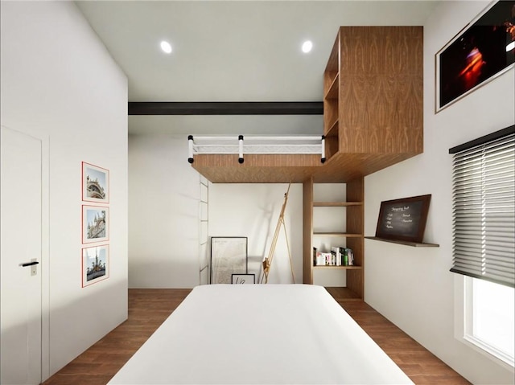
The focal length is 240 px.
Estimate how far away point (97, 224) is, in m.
2.371
